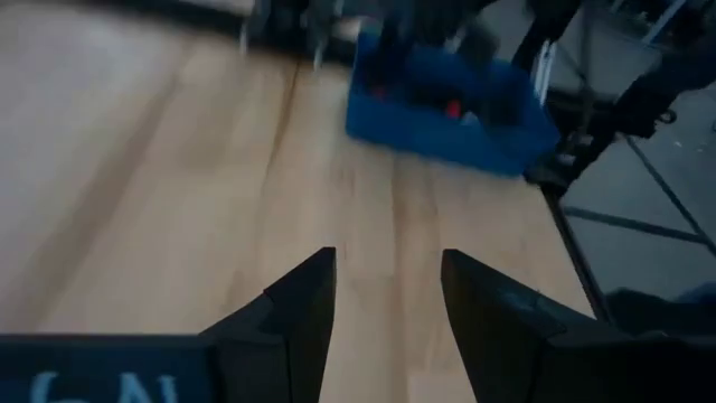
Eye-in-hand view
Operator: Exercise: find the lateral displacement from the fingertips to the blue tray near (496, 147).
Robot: Right: 14.9cm
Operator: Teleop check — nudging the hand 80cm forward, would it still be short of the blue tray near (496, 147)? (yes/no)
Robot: No
